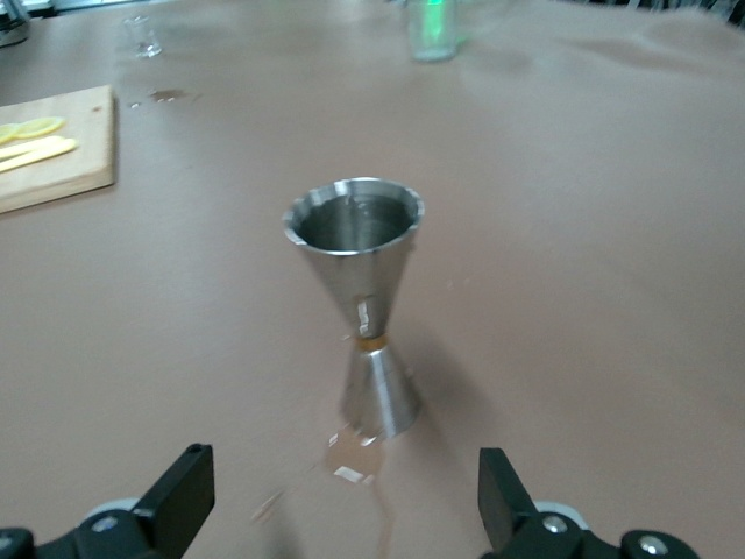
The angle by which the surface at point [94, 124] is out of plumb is 90°.
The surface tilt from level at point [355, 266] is 79°.
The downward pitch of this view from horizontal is 40°.
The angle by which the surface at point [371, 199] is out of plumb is 22°.
